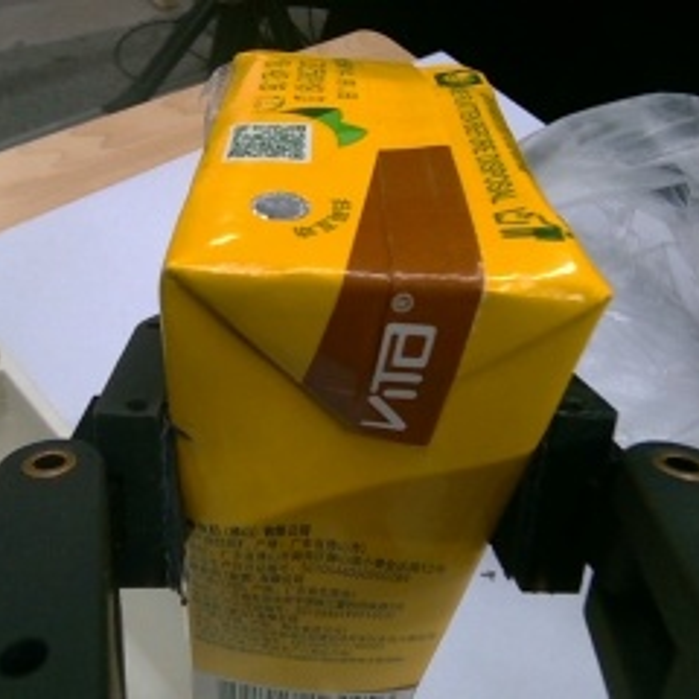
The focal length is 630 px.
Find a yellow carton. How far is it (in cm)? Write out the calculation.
Position in the image: (385, 292)
Opposite edges: (167, 374), (569, 374)
Apparent span = 569 − 167 = 402 px
Physical span ≈ 4.3 cm
Distance = focal length × physical span / apparent span = 630 × 4.3 / 402 = 6.7 cm
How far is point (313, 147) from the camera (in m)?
0.08
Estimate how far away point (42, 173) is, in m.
0.40
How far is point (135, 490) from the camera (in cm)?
7.9
